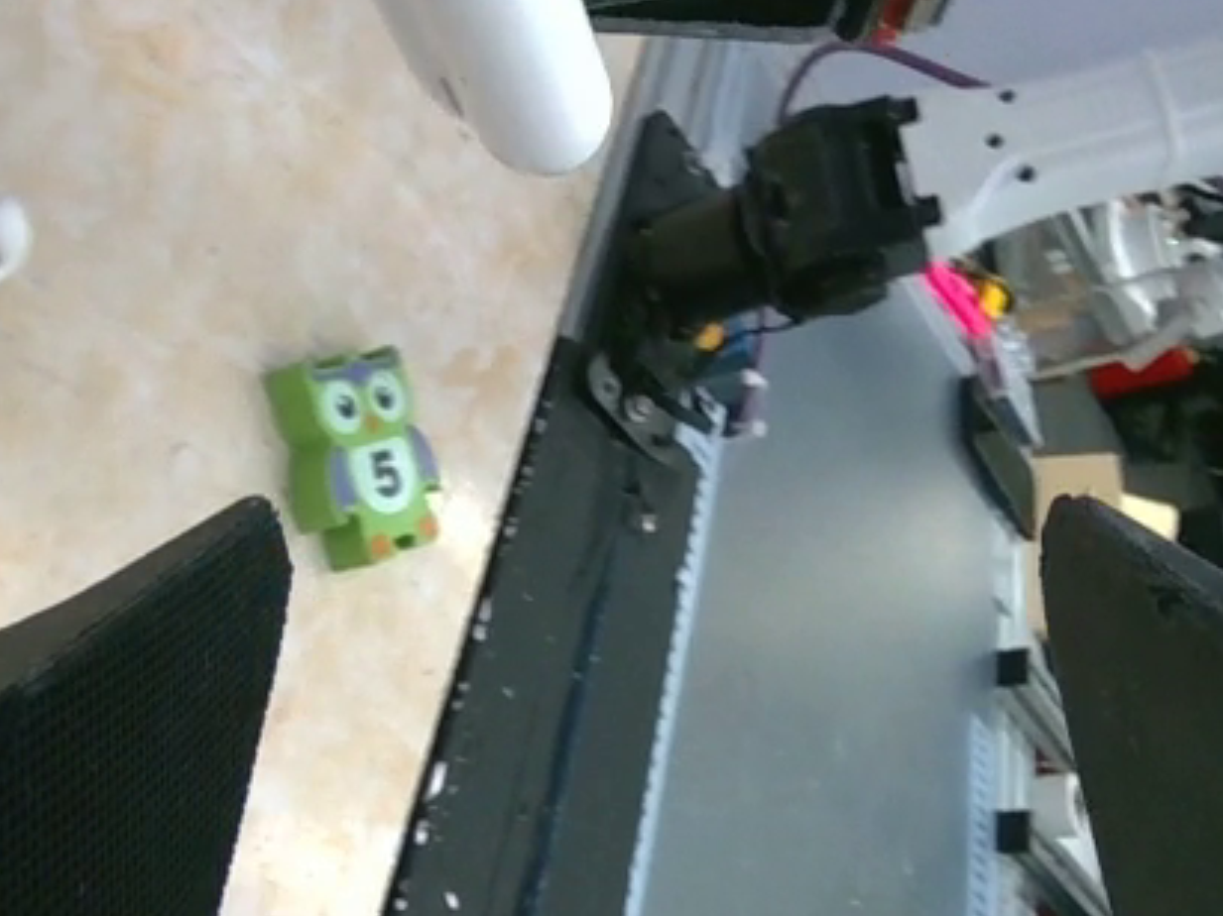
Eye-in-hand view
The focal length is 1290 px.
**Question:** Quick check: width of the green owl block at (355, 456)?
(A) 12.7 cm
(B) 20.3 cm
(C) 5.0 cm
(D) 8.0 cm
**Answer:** (C) 5.0 cm

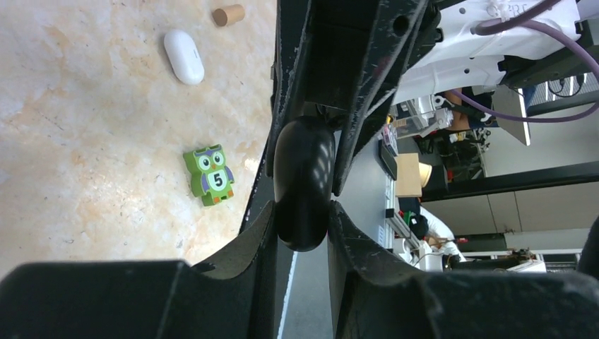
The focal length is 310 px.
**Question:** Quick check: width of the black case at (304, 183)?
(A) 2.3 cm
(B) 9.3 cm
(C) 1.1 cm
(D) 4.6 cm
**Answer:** (A) 2.3 cm

